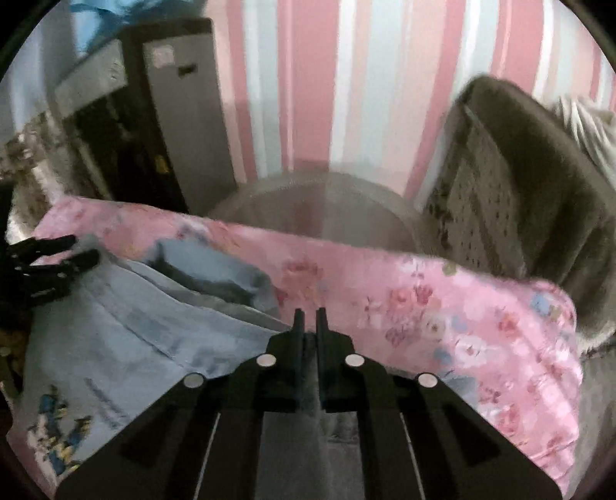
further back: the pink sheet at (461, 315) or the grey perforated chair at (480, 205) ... the grey perforated chair
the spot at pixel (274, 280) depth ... 8.3 inches
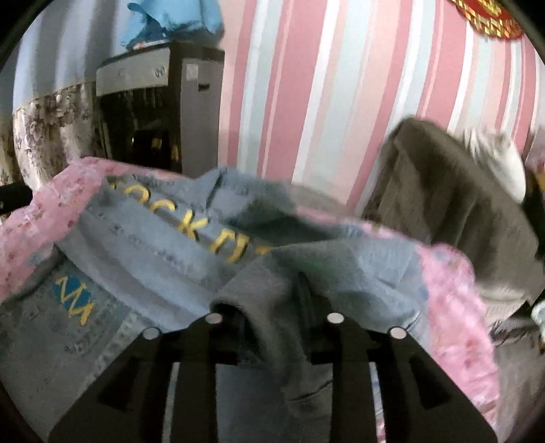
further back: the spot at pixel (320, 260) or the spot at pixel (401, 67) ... the spot at pixel (401, 67)
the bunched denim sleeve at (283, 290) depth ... 4.6 inches
